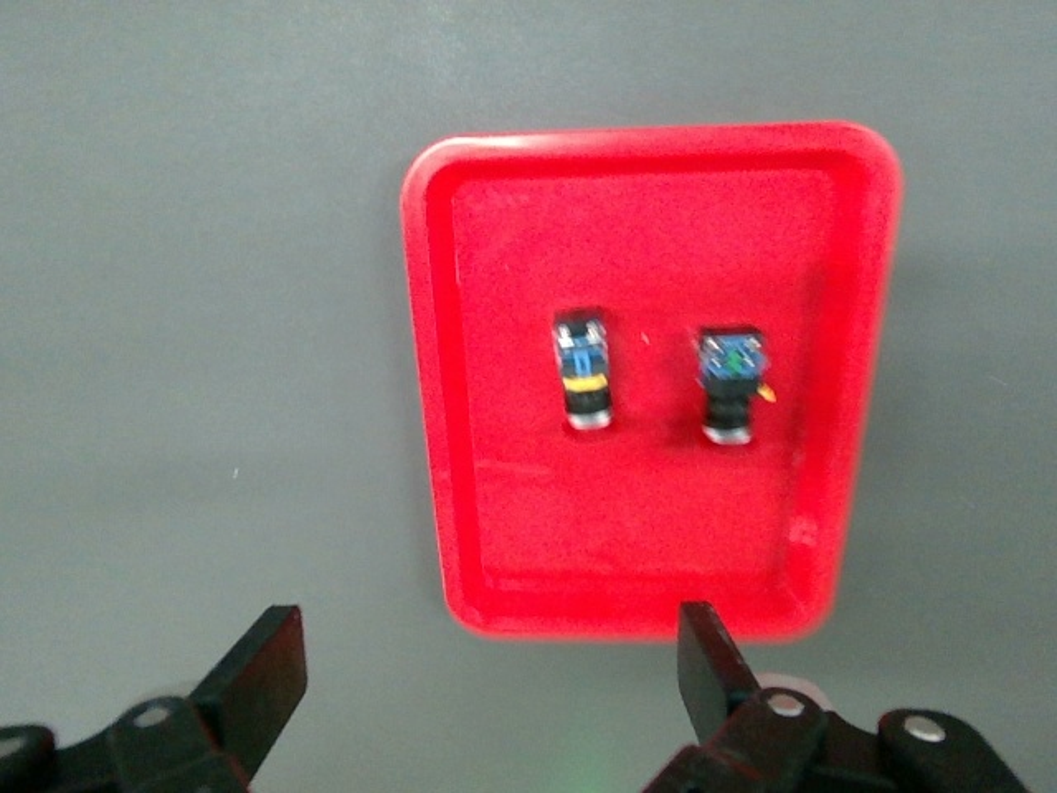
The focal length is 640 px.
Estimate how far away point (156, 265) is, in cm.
39.7
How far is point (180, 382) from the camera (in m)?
0.43
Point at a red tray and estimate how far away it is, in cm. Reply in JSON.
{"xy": [578, 536], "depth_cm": 45.2}
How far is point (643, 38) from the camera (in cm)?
33.5
